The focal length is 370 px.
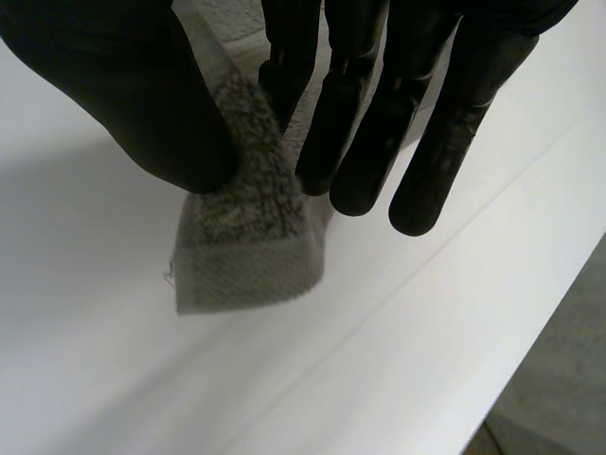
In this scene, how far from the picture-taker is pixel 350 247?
243mm

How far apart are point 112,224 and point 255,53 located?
4.95 inches

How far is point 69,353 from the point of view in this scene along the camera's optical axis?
17.0 cm

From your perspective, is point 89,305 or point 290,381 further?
point 290,381

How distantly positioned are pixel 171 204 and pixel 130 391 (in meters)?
0.094

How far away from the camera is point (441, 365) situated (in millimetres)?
270

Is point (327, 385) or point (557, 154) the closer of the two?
point (327, 385)

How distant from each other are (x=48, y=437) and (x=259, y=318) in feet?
0.354

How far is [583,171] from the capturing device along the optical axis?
1.333 feet

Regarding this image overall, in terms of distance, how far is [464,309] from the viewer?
0.937ft

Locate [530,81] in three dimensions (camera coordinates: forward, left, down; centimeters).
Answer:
(37.2, -23.3, -14.4)

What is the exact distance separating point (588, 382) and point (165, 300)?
1.071 m

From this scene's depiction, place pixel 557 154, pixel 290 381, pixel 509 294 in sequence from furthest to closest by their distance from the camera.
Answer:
1. pixel 557 154
2. pixel 509 294
3. pixel 290 381

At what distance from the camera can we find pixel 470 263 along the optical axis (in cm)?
29.3

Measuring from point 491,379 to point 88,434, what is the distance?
0.921ft

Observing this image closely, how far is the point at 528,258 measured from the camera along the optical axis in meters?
0.333

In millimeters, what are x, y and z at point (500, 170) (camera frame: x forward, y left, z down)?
(326, -176, -48)

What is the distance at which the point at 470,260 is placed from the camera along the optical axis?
0.293 meters

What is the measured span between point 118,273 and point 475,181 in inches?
10.73

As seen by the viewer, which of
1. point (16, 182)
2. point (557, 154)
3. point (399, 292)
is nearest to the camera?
point (16, 182)

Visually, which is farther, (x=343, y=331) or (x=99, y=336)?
(x=343, y=331)

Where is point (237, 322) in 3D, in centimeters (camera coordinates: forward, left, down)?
(20.5, 3.4, 5.4)

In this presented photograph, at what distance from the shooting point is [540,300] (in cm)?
33.5
